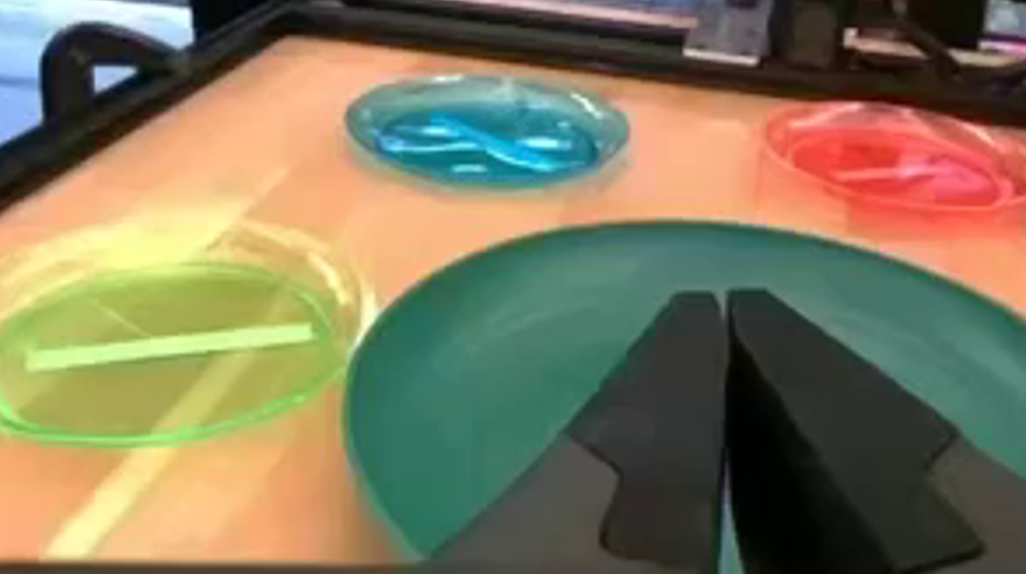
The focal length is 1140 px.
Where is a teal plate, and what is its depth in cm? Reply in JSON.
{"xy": [477, 131], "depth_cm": 65.1}
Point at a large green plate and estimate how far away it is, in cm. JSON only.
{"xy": [484, 358], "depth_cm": 41.1}
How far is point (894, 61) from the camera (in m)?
0.784
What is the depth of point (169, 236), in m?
0.499
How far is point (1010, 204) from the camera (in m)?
0.597
